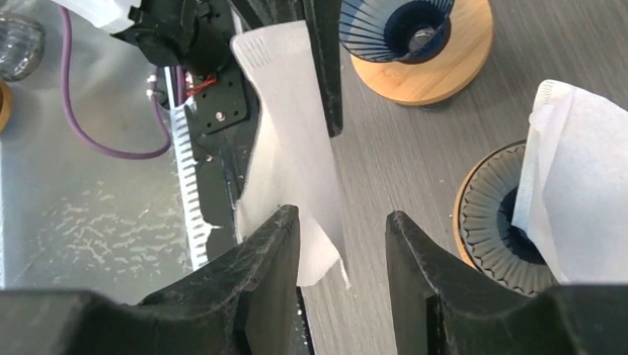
[INFO] pixel <11, 261>/pixel <435, 61> closer to camera: pixel <435, 61>
[INFO] camera range to pixel <223, 136> (mm): 542
[INFO] pixel <49, 354> to pixel <435, 61> straight line (mm): 348
[INFO] distance from camera to pixel <625, 227> (mm): 217
[INFO] pixel <474, 95> observed depth (mm): 419
